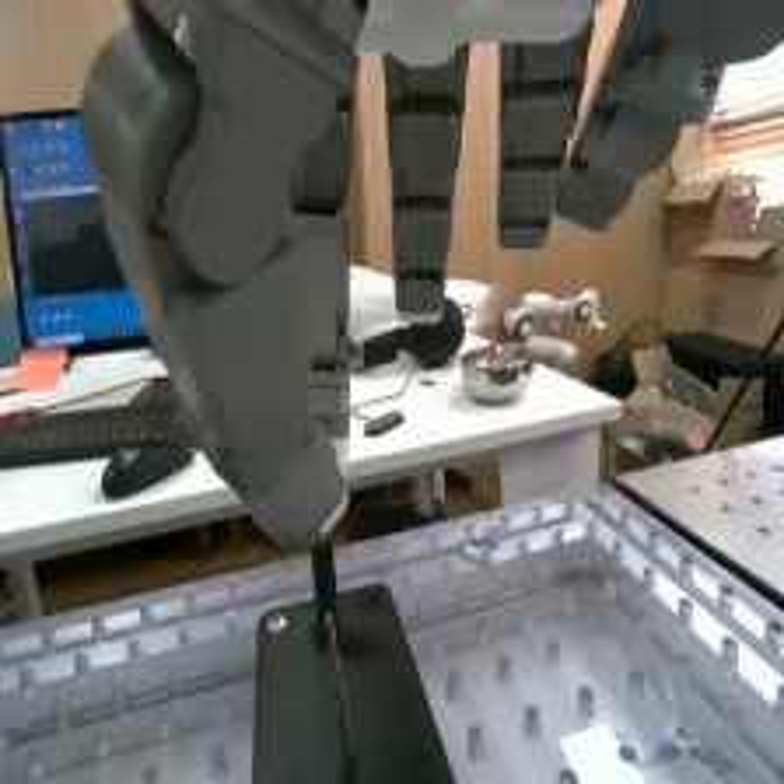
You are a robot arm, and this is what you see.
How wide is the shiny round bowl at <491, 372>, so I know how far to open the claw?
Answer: 3.9 inches.
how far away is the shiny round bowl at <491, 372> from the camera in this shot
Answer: 28.2 inches.
